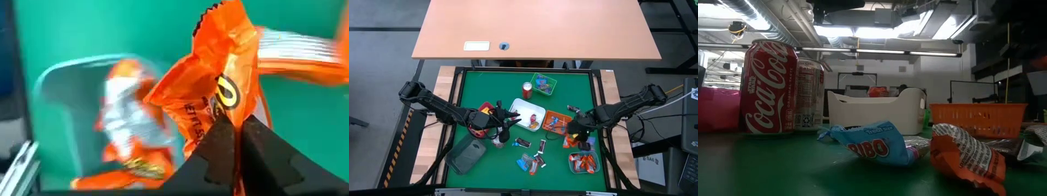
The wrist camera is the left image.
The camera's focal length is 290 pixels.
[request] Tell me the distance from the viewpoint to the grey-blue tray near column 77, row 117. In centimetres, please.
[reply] 24.5 centimetres
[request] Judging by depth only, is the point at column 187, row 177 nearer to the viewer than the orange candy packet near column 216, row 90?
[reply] yes
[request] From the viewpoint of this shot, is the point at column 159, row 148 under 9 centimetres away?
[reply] no
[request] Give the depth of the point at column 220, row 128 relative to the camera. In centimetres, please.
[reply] 9.2 centimetres
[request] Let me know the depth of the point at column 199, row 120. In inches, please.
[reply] 4.3 inches
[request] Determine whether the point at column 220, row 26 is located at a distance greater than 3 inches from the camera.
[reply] yes
